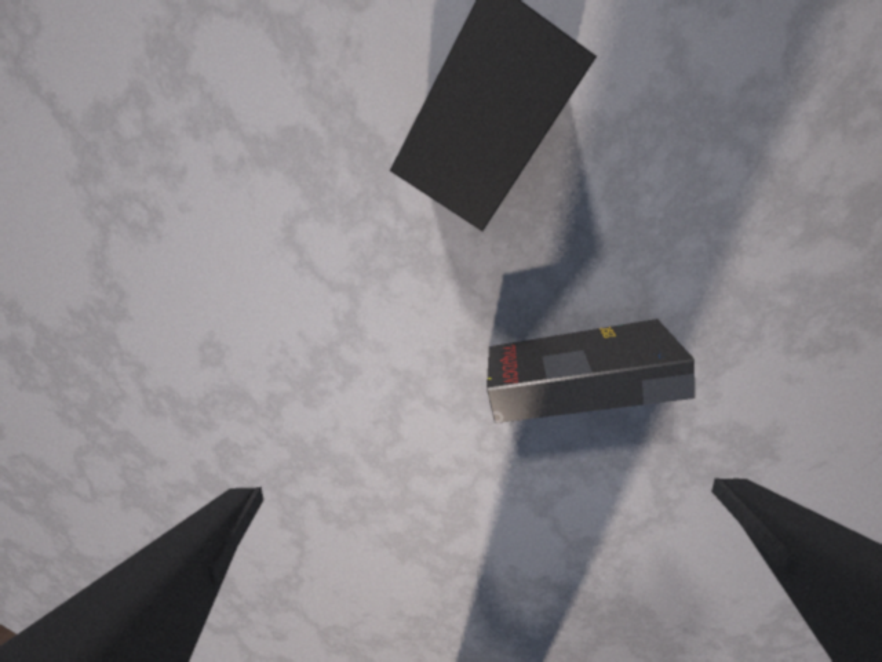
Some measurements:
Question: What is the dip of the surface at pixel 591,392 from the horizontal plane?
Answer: 0°

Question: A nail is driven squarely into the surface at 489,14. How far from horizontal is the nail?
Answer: 90°

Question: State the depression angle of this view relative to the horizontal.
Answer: 65°

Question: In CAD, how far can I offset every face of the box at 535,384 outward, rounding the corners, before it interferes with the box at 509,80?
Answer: 75 millimetres

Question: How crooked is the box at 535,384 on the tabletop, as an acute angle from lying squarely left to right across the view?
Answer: 14°

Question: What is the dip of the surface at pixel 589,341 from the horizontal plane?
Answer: 90°

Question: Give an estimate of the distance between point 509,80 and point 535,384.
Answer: 121 millimetres

